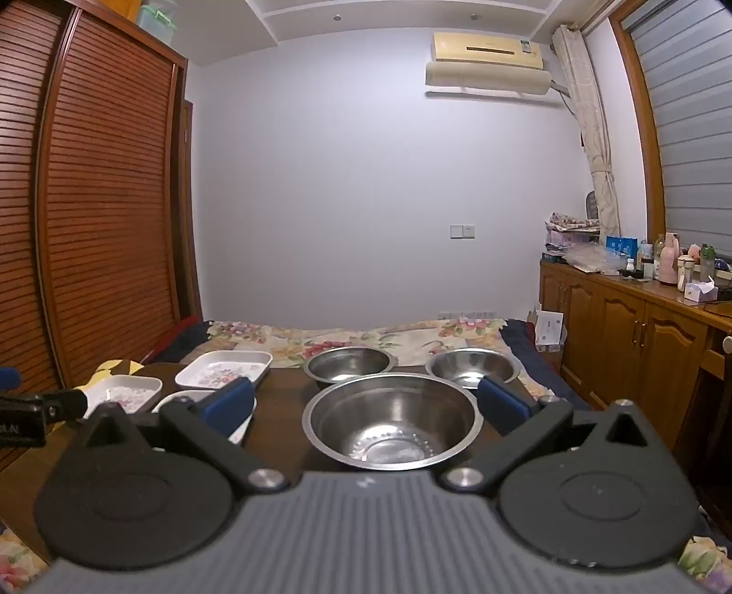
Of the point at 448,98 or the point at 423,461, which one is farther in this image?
the point at 448,98

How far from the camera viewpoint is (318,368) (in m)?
0.49

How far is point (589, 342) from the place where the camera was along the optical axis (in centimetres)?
151.3

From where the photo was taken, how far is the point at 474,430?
0.26m

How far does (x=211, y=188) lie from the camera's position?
7.283ft

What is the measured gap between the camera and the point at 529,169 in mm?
2047

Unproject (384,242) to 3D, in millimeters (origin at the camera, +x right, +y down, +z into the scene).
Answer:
(102, -391, 2231)

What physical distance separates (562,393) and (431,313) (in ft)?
4.74

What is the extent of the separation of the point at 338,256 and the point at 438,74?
1425 millimetres

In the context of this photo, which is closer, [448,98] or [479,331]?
[479,331]

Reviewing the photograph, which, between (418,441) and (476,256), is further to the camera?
(476,256)

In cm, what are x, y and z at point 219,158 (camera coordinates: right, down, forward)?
(-110.5, -105.3, 216.8)

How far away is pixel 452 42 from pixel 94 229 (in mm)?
2293

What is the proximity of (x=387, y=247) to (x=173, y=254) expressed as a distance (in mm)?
1364

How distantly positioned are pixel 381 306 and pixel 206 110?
2038 mm

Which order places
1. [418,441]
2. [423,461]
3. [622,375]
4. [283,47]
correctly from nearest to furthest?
1. [423,461]
2. [418,441]
3. [622,375]
4. [283,47]

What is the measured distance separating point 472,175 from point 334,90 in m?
1.13

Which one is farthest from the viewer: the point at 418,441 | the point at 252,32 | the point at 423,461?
the point at 252,32

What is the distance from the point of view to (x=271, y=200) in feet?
7.26

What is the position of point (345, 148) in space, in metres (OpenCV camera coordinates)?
(-0.162, -1.029, 2.110)

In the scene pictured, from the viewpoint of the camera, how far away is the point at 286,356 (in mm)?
1316

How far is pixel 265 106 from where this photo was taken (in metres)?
2.07

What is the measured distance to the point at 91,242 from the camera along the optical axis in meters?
0.82
